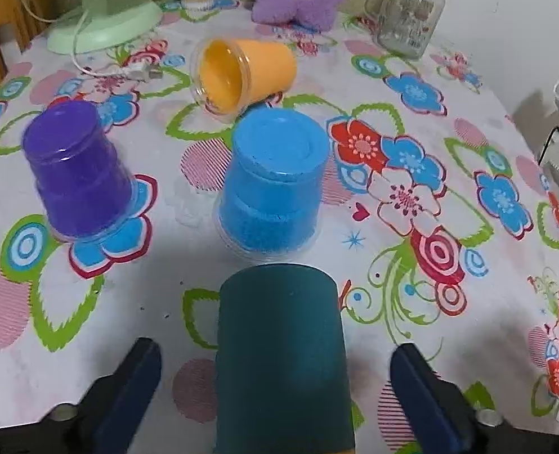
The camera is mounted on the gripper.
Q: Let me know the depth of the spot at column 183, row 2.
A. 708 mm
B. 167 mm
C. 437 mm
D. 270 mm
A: C.
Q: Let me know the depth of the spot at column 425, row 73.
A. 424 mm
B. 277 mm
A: A.
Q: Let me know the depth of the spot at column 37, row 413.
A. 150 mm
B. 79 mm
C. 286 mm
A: A.
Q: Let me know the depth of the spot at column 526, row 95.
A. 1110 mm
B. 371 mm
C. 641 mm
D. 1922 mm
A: C.
